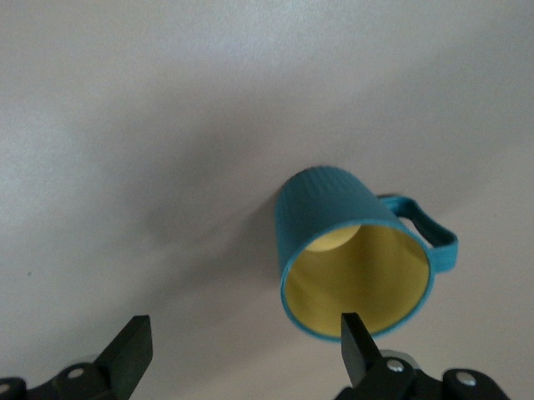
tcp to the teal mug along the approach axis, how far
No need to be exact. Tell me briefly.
To be level with the teal mug, the gripper must still advance 9 centimeters.
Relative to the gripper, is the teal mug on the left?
No.
